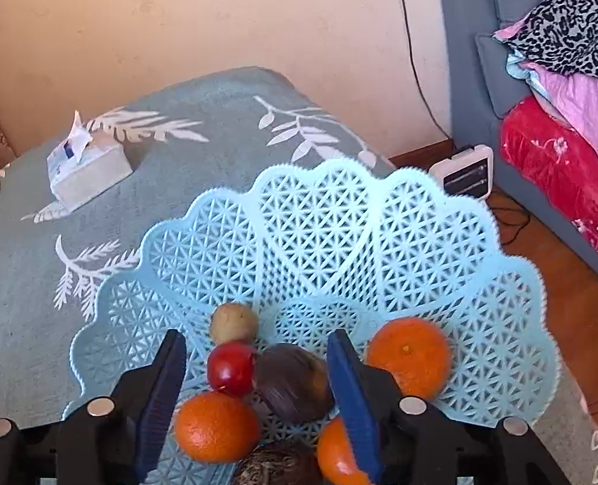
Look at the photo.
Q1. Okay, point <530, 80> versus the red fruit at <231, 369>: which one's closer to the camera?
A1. red fruit at <231, 369>

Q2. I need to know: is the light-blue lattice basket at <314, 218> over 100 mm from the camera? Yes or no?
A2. yes

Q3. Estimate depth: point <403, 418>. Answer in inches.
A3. 2.9

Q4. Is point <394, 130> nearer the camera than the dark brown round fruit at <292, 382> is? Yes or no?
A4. no

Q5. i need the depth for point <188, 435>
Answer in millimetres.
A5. 129

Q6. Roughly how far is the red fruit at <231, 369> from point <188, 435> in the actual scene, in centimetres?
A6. 3.9

